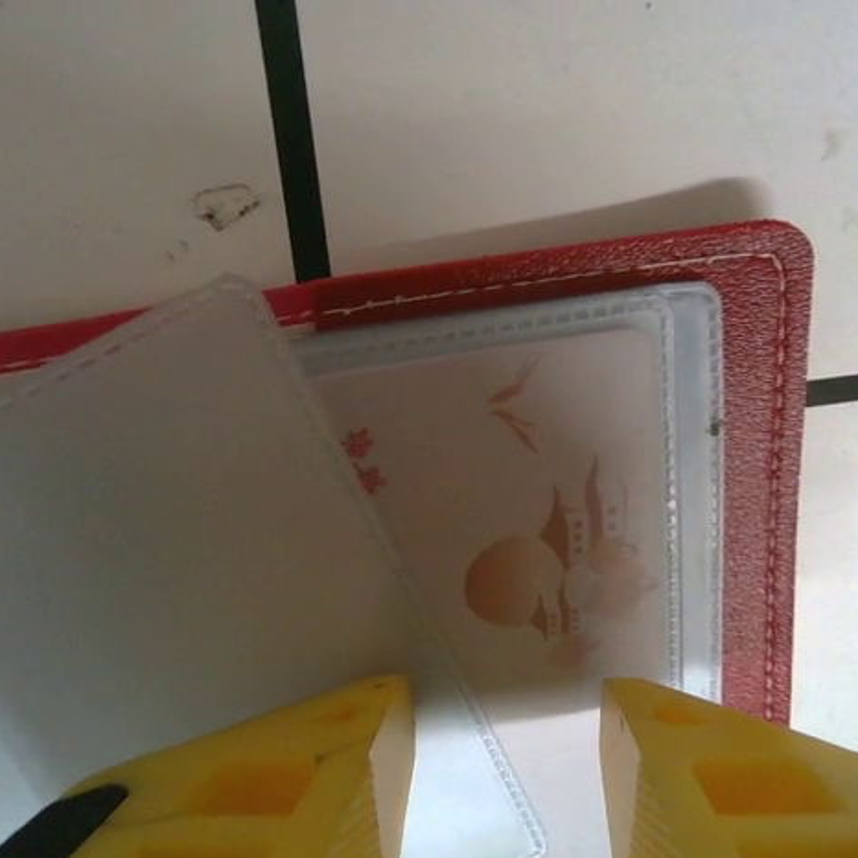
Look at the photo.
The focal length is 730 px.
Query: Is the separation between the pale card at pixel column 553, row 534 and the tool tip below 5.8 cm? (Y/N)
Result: Y
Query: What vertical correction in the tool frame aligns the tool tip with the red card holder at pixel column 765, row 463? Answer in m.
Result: 0.03 m up.
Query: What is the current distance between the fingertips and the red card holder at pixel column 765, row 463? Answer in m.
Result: Roughly 0.05 m.
